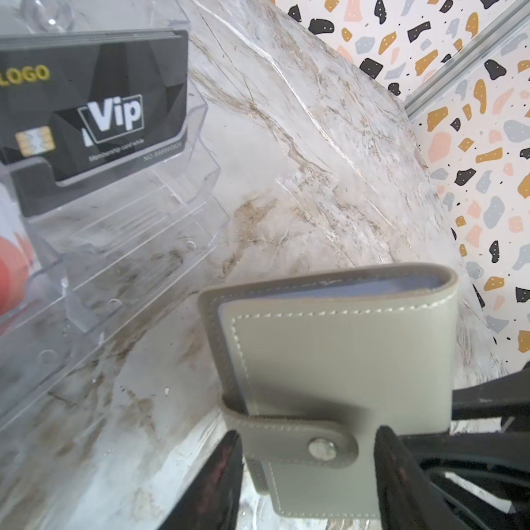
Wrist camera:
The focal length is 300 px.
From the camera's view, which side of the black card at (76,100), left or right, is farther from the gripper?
left
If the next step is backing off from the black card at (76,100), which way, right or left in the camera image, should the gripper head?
right
